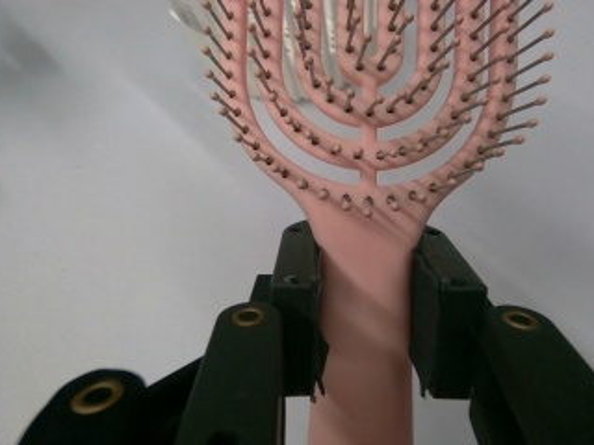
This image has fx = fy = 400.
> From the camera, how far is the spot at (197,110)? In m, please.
0.273 meters
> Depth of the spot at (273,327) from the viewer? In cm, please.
6.7 centimeters
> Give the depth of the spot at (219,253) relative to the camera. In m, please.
0.216 meters
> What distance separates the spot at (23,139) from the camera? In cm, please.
29.3 centimeters
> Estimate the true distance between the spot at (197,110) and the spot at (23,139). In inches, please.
5.1 inches
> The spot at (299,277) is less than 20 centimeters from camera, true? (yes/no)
Yes
